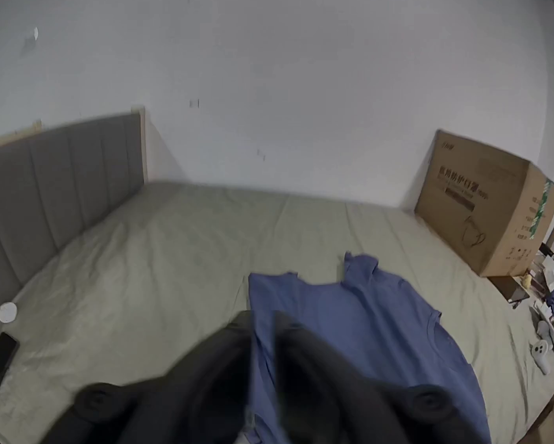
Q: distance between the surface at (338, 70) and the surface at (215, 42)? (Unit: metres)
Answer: Looks like 0.568 metres.
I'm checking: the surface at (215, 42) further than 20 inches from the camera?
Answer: Yes
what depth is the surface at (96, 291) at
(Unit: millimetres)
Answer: Estimated at 379 millimetres.
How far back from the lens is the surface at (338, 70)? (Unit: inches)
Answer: Estimated at 33.1 inches.
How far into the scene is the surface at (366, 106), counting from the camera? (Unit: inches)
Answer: It's about 36.3 inches away.
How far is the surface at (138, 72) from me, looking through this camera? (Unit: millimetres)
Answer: About 775 millimetres.
